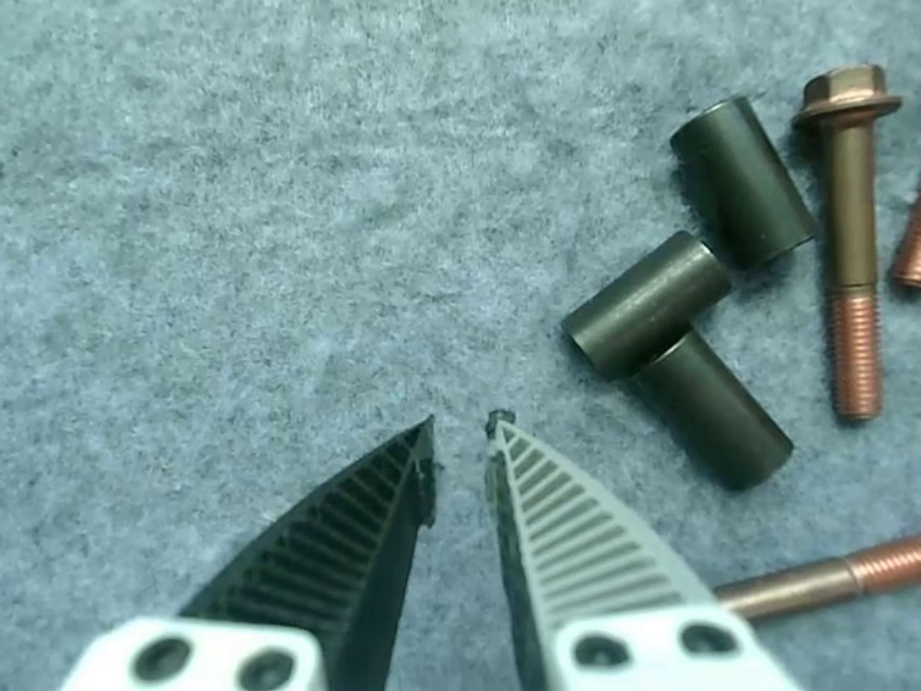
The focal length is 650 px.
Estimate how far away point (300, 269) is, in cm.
16.2
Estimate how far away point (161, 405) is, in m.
0.166
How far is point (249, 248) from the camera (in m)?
0.164
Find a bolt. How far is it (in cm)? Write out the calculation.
Pixel: (849, 245)
Endpoints: (832, 395), (850, 67)
Size in pixels = sqrt((850 - 832)^2 + (395 - 67)^2) = 328 px
Real size ≈ 7.1 cm
Depth = focal length * real size / size in pixels = 650 * 7.1 / 328 = 14.1 cm
